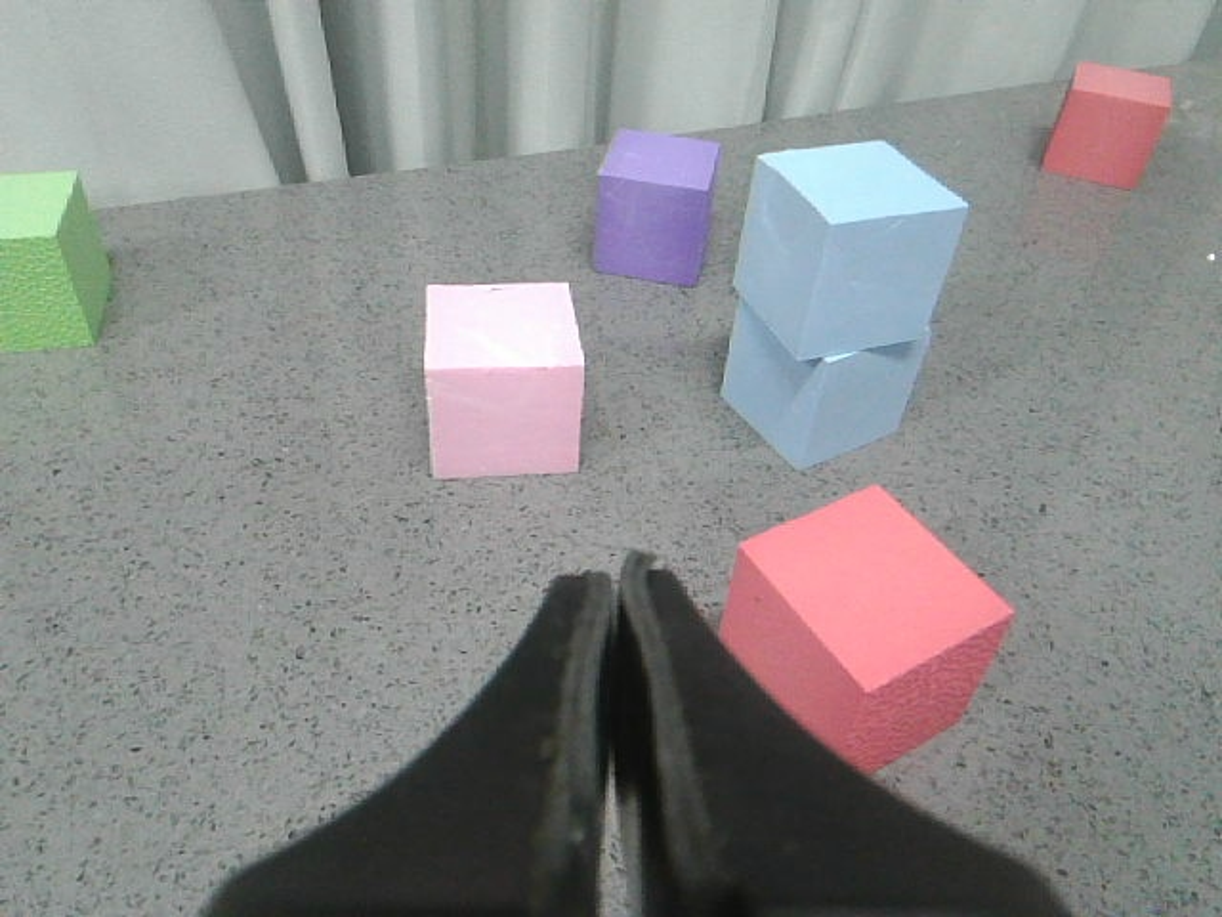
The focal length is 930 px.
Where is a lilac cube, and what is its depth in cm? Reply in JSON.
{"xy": [655, 176], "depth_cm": 49.3}
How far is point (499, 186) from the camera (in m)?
0.600
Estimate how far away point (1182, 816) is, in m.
0.302
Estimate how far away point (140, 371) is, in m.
0.440
